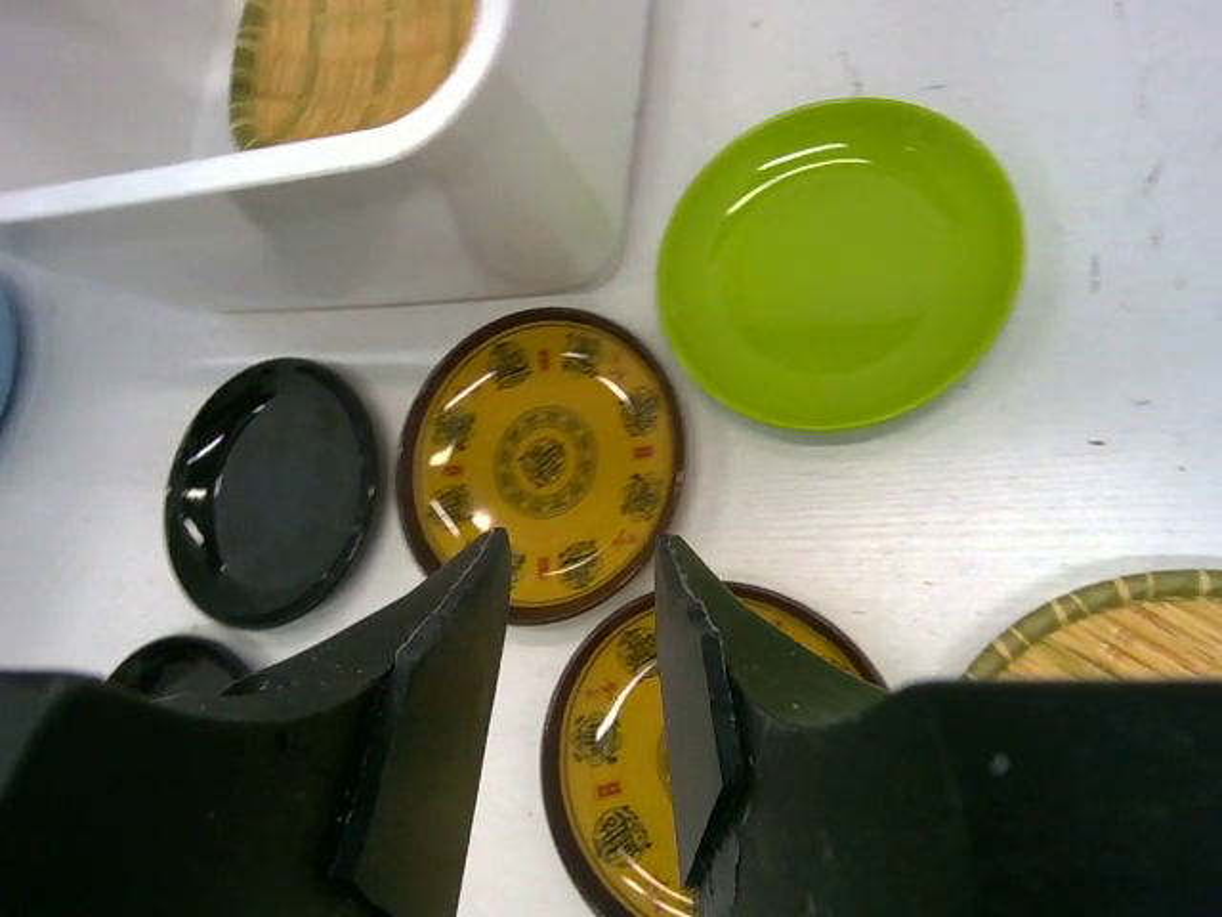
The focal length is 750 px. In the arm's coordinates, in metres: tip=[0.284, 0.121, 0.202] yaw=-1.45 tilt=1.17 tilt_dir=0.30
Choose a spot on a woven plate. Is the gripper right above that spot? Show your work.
Woven plate: at (1108, 633)
Going straight down, the gripper lands at: (761, 611)
Gap right in the image ≈ 0.122 m
Gap up in the image ≈ -0.010 m
Image right, in the arm's axes = (cos(yaw), sin(yaw)) = (cos(-1.45), sin(-1.45)) = (0.121, -0.993)
Image up, in the arm's axes = (-sin(yaw), cos(yaw)) = (0.993, 0.121)
Move = gap right × image right + gap up × image up = 0.122 × (0.121, -0.993) + (-0.010) × (0.993, 0.121) = (0.005, -0.122) m
Target = tip + move = (0.284, 0.121) + (0.005, -0.122) = (0.289, -0.001) m
Length of the move = √(0.005² + (-0.122)²) = 0.122 m
Lined up (within 0.02 m)? 0.122 ≥ 0.02, so no
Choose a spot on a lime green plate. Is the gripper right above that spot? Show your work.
Lime green plate: at (841, 258)
Going straight down, the gripper lands at: (761, 611)
Gap right in the image ≈ 0.042 m
Gap up in the image ≈ 0.150 m
Image right, in the arm's axes = (cos(yaw), sin(yaw)) = (cos(-1.45), sin(-1.45)) = (0.121, -0.993)
Image up, in the arm's axes = (-sin(yaw), cos(yaw)) = (0.993, 0.121)
Move = gap right × image right + gap up × image up = 0.042 × (0.121, -0.993) + 0.150 × (0.993, 0.121) = (0.154, -0.024) m
Target = tip + move = (0.284, 0.121) + (0.154, -0.024) = (0.438, 0.097) m
Length of the move = √(0.154² + (-0.024)²) = 0.156 m
Lined up (within 0.02 m)? 0.156 ≥ 0.02, so no
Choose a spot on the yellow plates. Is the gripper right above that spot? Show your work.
Yellow plates: at (539, 465)
Going straight down, the gripper lands at: (761, 611)
Gap right in the image ≈ -0.103 m
Gap up in the image ≈ 0.071 m
Image right, in the arm's axes = (cos(yaw), sin(yaw)) = (cos(-1.45), sin(-1.45)) = (0.121, -0.993)
Image up, in the arm's axes = (-sin(yaw), cos(yaw)) = (0.993, 0.121)
Move = gap right × image right + gap up × image up = -0.103 × (0.121, -0.993) + 0.071 × (0.993, 0.121) = (0.058, 0.111) m
Target = tip + move = (0.284, 0.121) + (0.058, 0.111) = (0.342, 0.232) m
Length of the move = √(0.058² + 0.111²) = 0.125 m
Lined up (within 0.02 m)? 0.125 ≥ 0.02, so no
